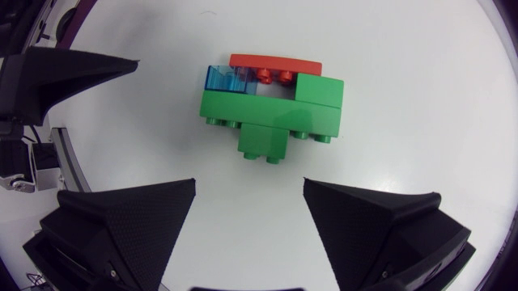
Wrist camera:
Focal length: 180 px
1. How wide is the large green brick at (294,115) where the fingers would close on it?
I'd put it at 0.7 inches.
2. What's the biggest dimension of the translucent blue brick at (231,79)?
Maybe 1.5 inches.
3. What's the distance from my viewpoint to the large green brick at (294,115)?
4.5 inches or so.
